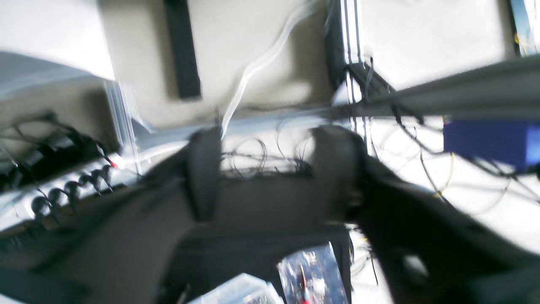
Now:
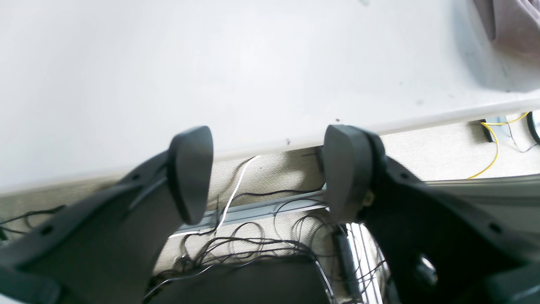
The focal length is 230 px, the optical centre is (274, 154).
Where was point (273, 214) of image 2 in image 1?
[276, 131]
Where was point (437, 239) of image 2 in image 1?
on the gripper
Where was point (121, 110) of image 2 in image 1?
out of view
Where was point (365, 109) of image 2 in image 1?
out of view
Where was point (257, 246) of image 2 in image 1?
[259, 163]
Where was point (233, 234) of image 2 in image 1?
[235, 151]
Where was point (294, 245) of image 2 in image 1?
[297, 163]
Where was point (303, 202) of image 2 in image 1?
[308, 119]
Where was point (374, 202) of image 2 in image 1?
on the gripper
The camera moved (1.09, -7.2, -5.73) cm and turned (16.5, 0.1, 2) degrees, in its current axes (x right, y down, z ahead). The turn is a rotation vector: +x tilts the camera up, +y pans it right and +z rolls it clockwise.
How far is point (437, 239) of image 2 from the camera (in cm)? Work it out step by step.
Same point in image 1: it moves with the camera, so can't triangulate
Estimated depth ≈ 5.9 cm
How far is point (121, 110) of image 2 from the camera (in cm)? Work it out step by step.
Same point in image 1: out of view, so can't triangulate
Estimated depth ≈ 17.5 cm
